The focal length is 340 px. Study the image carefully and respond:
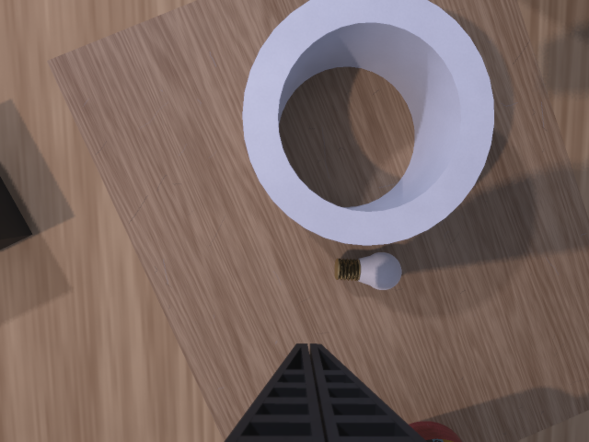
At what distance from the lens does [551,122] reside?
0.633 feet

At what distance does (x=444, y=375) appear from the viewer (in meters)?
0.202

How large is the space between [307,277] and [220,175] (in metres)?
0.075

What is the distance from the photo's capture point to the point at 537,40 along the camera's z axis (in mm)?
189

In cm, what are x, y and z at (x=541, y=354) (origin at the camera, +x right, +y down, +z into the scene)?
(14.7, 7.9, 20.4)

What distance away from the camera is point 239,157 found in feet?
0.610

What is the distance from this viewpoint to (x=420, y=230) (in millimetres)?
145

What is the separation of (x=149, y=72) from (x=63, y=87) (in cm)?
4.5

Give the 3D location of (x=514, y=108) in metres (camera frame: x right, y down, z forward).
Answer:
(0.123, -0.063, 0.191)

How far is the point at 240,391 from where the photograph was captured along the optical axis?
0.196 meters

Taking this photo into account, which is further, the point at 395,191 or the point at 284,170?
the point at 395,191

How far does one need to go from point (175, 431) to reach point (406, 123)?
8.58 inches

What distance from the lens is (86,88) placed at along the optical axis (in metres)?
0.179

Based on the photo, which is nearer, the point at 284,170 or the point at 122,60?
the point at 284,170

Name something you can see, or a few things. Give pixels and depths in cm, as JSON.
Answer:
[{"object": "bulb", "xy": [370, 270], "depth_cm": 17.7}]

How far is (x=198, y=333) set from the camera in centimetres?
19.2

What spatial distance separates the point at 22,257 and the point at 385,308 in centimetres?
20.2

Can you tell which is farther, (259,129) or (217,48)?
(217,48)
